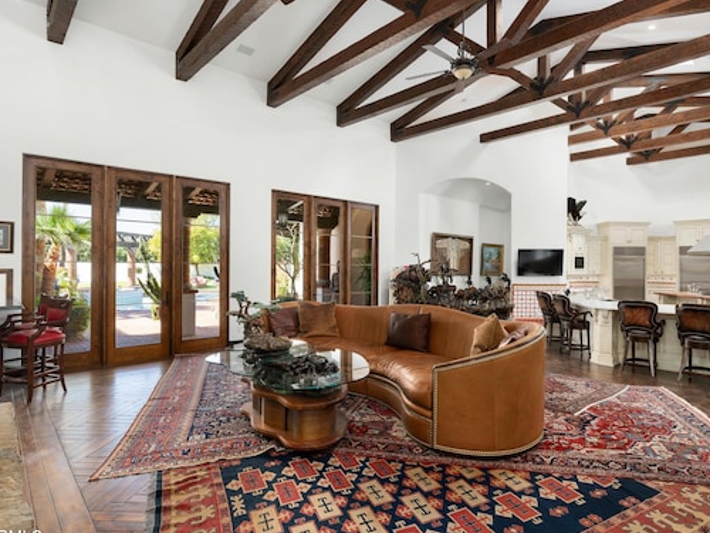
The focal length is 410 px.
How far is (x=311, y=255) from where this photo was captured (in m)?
7.71

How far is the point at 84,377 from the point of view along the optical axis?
5067mm

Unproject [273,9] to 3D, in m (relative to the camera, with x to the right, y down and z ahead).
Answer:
(-1.06, -3.43, 5.61)

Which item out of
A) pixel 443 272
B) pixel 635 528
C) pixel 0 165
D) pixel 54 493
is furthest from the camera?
pixel 443 272

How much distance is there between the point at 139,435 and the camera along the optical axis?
11.1 feet

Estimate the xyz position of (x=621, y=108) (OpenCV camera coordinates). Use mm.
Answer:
(4644, -2746, 6746)

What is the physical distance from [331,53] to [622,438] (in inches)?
246

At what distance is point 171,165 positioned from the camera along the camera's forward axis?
611 cm

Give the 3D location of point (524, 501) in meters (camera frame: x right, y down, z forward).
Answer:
(0.99, 1.36, 2.33)

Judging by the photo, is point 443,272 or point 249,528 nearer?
point 249,528

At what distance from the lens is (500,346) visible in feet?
10.3

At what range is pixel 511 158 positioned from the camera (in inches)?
374

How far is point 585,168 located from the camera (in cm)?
1159

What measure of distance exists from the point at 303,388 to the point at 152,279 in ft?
13.0

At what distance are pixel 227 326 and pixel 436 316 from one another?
3653 mm

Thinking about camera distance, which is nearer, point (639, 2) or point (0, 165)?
point (639, 2)

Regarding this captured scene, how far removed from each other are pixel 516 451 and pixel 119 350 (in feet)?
16.7

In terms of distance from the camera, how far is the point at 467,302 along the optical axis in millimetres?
8059

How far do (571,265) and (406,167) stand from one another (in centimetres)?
559

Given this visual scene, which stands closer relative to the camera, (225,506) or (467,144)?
(225,506)

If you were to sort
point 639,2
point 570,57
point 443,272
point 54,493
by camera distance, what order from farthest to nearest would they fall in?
point 443,272
point 570,57
point 639,2
point 54,493

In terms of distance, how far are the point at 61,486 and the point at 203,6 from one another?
17.2 ft

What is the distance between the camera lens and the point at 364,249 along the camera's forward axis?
8461mm
